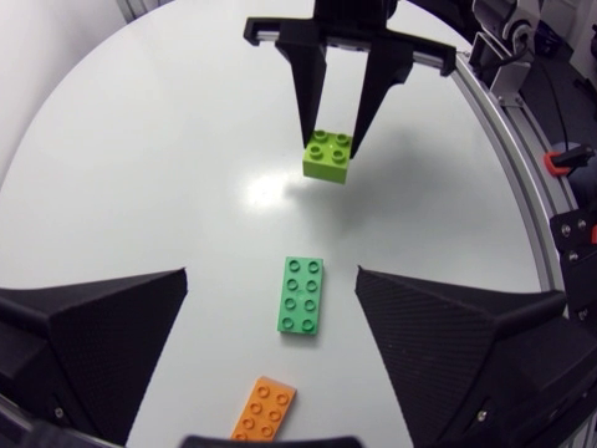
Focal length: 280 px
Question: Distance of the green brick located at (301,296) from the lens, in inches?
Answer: Roughly 8.6 inches.

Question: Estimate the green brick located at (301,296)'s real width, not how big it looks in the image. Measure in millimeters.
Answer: Roughly 31 millimeters.

